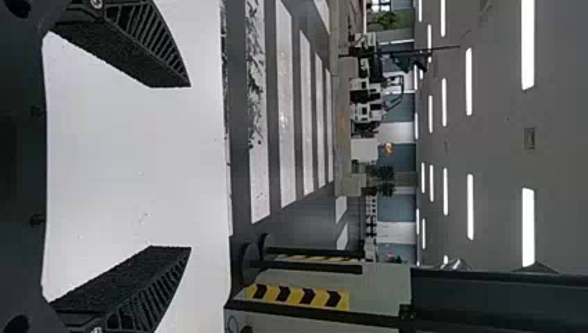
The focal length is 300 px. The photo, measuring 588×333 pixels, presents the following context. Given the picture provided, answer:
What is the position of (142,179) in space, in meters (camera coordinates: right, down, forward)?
(-0.205, 0.019, 0.392)

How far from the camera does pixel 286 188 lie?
3375 mm

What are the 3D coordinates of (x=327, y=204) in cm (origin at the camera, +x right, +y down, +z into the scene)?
(56.4, 76.2, 582.5)

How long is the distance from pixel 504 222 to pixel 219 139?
483.4cm

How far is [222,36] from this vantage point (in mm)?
2069

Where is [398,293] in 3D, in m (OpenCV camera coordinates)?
(0.732, 0.941, 2.197)

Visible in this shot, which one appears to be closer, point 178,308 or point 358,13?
point 178,308

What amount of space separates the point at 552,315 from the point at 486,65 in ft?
15.465

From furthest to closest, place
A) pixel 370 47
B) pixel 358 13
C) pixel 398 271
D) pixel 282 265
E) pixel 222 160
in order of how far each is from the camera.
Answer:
pixel 358 13 > pixel 370 47 > pixel 398 271 > pixel 282 265 > pixel 222 160

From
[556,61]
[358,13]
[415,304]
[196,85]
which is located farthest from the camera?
[358,13]

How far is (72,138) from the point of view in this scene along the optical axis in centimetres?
30.5

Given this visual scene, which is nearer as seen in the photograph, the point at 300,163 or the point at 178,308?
the point at 178,308

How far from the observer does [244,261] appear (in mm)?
2277

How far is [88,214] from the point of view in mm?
318

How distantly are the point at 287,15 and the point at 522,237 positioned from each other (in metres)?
3.906

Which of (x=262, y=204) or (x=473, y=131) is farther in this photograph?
(x=473, y=131)

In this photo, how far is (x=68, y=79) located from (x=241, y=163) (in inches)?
80.73

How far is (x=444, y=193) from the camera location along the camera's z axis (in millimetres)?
8143

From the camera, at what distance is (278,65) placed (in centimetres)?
315.8

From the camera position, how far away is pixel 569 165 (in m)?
2.735

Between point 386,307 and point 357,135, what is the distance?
763.1 cm

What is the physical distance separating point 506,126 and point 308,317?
4.082 metres

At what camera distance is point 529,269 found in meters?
1.445
